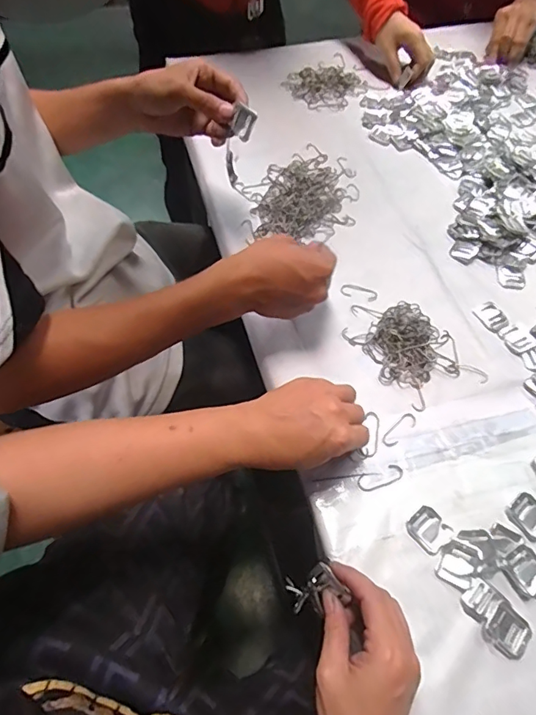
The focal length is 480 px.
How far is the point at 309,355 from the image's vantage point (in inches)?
20.26

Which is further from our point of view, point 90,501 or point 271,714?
point 271,714

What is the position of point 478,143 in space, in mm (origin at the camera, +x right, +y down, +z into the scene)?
(317, -321, 713)

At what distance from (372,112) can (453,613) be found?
2.343 ft

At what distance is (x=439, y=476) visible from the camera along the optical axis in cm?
44.3

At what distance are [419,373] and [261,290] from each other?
191mm

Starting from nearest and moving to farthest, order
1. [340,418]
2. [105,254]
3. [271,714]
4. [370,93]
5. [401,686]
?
[401,686]
[340,418]
[271,714]
[105,254]
[370,93]

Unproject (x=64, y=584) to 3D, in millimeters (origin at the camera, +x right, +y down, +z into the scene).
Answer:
(-181, 202, 423)

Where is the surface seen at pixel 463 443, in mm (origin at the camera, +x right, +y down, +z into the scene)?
(190, 83, 461)

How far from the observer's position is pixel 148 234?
2.336 feet

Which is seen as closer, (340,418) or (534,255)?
(340,418)

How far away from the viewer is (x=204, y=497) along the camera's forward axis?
0.535 meters

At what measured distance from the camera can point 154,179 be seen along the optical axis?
202.0cm

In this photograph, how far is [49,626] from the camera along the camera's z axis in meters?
0.394

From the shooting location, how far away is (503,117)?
768 mm

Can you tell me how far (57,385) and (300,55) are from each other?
76.9 cm

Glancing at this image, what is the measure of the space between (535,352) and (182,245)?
0.500 m

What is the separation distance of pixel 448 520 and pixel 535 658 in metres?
0.114

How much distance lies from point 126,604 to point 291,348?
0.961ft

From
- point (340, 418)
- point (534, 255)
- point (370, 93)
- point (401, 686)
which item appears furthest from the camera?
point (370, 93)

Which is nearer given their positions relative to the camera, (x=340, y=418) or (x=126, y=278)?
(x=340, y=418)

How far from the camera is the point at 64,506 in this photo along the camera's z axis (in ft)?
1.049

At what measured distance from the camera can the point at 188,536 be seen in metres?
0.503
